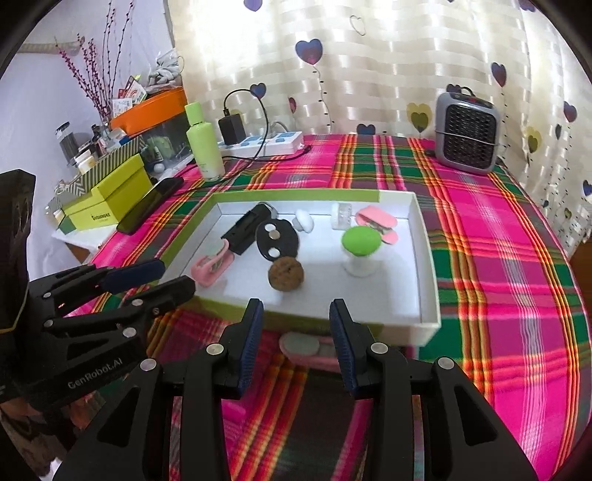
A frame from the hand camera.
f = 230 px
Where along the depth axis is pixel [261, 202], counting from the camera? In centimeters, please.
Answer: Pixel [261, 202] sits about 26.3 cm away.
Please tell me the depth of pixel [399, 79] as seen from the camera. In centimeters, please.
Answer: The camera is 36.6 cm from pixel [399, 79].
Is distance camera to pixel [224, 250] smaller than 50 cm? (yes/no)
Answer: yes
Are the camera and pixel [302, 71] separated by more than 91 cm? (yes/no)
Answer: no
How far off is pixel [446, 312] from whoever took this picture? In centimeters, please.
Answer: Estimated at 14.7 cm.
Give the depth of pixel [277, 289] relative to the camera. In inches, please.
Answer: 7.3 in, roughly.
